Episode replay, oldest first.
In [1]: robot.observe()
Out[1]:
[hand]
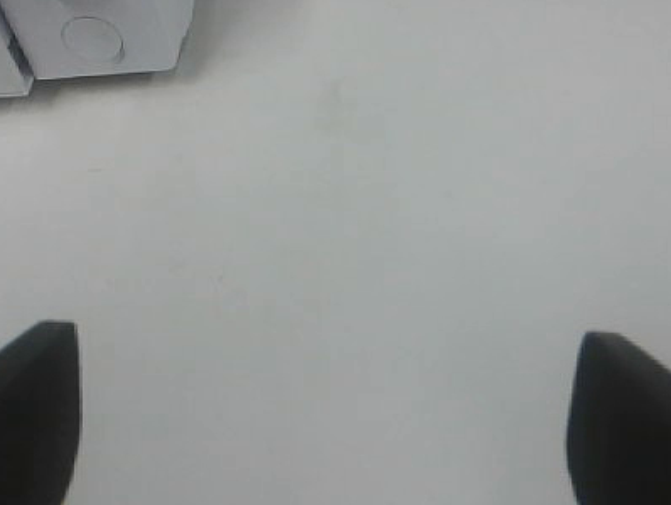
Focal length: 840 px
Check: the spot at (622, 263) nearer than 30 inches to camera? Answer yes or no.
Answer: Yes.
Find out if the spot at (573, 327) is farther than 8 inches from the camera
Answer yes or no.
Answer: Yes.
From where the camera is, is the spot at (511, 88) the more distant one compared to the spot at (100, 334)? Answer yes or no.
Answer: Yes.
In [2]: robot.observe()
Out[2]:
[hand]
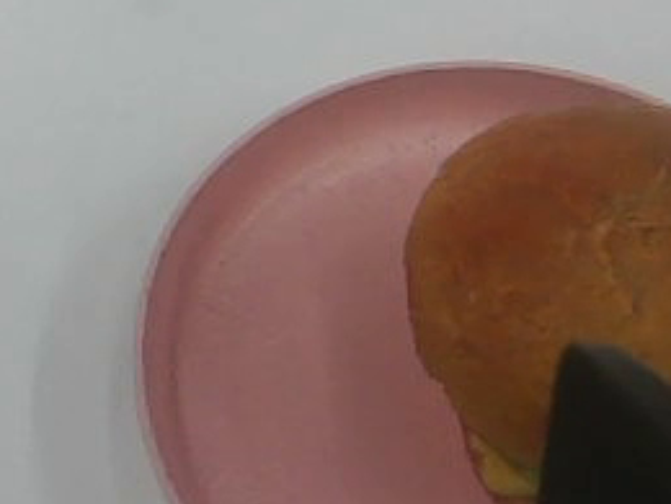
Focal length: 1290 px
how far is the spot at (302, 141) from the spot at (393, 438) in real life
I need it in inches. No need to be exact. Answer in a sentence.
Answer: The distance separating the spot at (393, 438) and the spot at (302, 141) is roughly 4 inches.
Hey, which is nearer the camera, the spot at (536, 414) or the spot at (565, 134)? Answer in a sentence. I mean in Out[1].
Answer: Of the spot at (536, 414) and the spot at (565, 134), the one in front from the camera's view is the spot at (536, 414).
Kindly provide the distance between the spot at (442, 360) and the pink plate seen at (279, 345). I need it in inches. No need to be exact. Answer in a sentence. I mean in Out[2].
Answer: From the spot at (442, 360) to the pink plate seen at (279, 345) it is 3 inches.
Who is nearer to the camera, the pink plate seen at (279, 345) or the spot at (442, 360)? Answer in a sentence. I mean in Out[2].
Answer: Of the pink plate seen at (279, 345) and the spot at (442, 360), the camera is closer to the spot at (442, 360).
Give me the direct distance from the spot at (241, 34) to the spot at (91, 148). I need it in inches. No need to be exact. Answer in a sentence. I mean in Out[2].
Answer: The distance from the spot at (241, 34) to the spot at (91, 148) is 3 inches.
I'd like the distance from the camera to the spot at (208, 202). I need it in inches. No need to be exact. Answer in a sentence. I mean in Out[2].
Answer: The spot at (208, 202) is at a depth of 16 inches.
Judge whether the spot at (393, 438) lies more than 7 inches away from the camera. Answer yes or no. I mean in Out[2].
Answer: Yes.
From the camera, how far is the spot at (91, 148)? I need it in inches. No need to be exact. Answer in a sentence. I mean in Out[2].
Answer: From the lens, the spot at (91, 148) is about 17 inches away.
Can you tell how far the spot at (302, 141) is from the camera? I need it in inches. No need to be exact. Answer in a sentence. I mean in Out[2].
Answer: From the lens, the spot at (302, 141) is about 16 inches away.
